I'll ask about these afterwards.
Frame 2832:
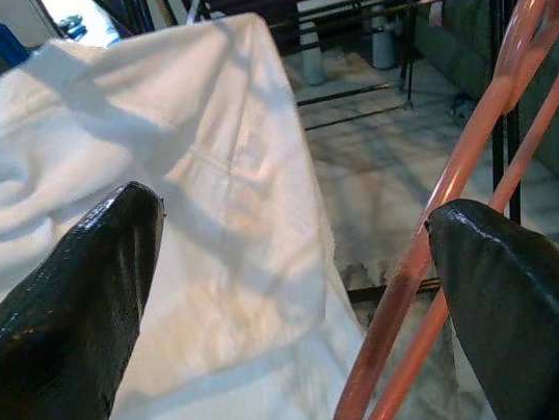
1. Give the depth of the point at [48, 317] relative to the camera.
about 58 millimeters
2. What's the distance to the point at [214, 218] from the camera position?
about 269 millimeters
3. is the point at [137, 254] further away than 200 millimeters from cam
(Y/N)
N
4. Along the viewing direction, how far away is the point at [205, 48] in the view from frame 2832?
about 236 millimeters
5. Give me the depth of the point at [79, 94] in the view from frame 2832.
about 185 millimeters
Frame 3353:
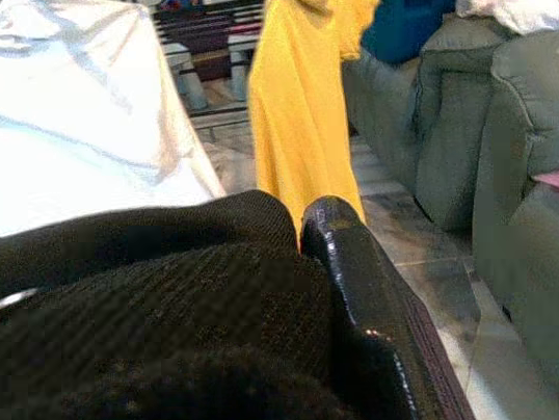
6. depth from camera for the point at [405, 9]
about 941 millimeters
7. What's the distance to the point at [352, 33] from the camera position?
about 742 millimeters
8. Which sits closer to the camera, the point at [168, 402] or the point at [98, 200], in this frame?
the point at [168, 402]
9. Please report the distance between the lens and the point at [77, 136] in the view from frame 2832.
about 189 millimeters
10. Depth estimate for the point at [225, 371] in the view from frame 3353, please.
about 71 millimeters
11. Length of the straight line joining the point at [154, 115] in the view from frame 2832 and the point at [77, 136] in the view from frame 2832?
about 40 millimeters
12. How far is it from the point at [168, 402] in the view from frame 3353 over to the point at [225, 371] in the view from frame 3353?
about 11 millimeters
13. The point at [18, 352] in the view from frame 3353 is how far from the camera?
about 70 millimeters
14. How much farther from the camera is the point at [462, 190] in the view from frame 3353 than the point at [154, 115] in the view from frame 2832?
763 millimeters
